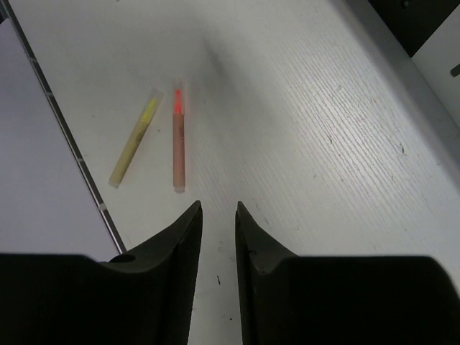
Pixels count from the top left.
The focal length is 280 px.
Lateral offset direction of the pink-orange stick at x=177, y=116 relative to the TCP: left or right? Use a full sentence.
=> The pink-orange stick at x=177, y=116 is positioned to the gripper's left.
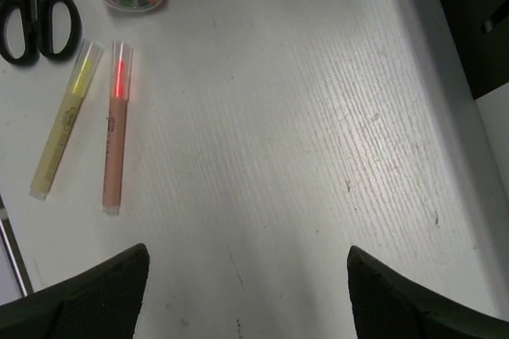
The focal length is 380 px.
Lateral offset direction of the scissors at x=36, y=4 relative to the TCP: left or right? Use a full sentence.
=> The scissors at x=36, y=4 is positioned to the gripper's left.
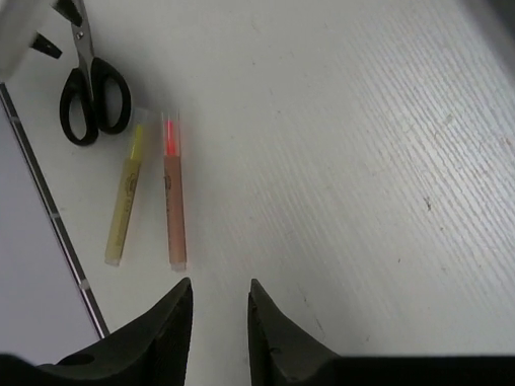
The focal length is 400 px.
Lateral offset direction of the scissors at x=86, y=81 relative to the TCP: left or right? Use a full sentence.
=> The scissors at x=86, y=81 is positioned to the gripper's left.
